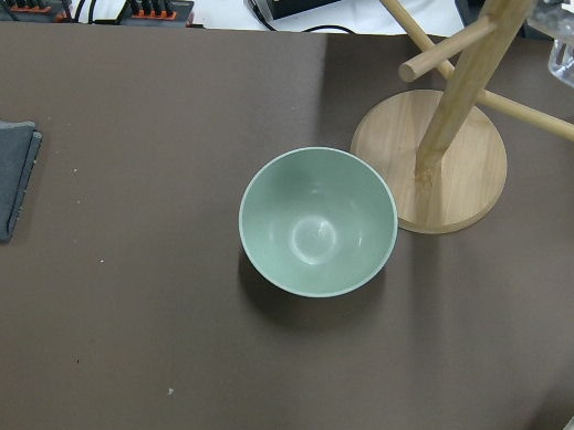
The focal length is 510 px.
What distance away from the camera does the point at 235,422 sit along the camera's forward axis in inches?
17.24

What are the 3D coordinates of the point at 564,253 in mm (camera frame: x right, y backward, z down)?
(256, -474, 36)

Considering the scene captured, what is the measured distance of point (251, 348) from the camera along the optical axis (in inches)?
18.00

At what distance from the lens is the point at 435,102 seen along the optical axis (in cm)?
51.8

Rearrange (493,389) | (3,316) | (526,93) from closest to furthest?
1. (493,389)
2. (3,316)
3. (526,93)

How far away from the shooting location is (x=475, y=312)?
0.460 meters

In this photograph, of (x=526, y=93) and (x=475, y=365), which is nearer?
(x=475, y=365)

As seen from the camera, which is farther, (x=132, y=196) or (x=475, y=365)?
(x=132, y=196)

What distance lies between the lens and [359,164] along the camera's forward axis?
45.1cm

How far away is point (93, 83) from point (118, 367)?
0.301m

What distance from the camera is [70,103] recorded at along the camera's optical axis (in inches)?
21.47

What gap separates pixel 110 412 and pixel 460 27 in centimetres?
61.7

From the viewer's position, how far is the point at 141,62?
558 millimetres

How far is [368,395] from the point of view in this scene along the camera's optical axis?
441 millimetres

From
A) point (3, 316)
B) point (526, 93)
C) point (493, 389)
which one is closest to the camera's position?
point (493, 389)

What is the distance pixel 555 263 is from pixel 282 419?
284mm

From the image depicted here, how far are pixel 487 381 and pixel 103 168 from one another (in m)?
0.414

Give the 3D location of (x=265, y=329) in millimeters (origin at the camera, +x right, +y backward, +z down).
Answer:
(-19, -462, 104)

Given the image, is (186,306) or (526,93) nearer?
(186,306)

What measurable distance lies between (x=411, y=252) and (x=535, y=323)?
0.123 metres

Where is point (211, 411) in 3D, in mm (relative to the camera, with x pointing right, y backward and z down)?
(-65, -441, 170)

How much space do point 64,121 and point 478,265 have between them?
1.449ft

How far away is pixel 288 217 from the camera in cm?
47.9
